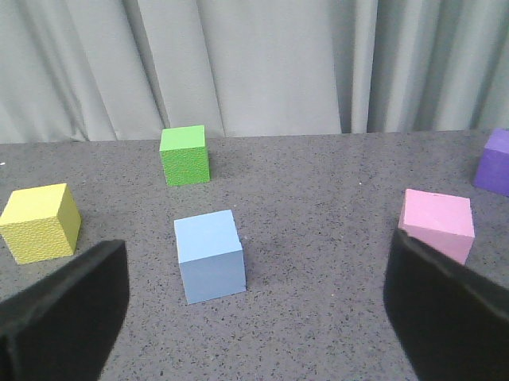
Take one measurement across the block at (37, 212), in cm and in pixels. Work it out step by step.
Physical size ≈ 8.4 cm
Edge pixels: (33, 188), (46, 259)
Size in the image = √((46 − 33)² + (259 − 188)²) = 72 px
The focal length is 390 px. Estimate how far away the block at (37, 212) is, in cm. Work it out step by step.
Depth = focal length × physical size ÷ size in the image = 390 × 8.4 ÷ 72 = 45.5 cm
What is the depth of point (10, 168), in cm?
61.5
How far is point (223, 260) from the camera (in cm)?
36.6
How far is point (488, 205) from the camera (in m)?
0.484
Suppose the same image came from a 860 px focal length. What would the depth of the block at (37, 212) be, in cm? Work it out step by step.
Depth = focal length × physical size ÷ size in the image = 860 × 8.4 ÷ 72 = 100.3 cm
